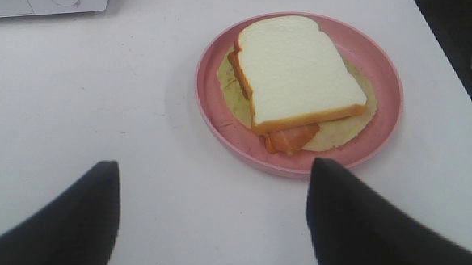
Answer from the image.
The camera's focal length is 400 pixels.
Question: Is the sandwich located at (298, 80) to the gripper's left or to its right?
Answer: right

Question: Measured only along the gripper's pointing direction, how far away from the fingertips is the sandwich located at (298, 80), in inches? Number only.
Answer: 10.2

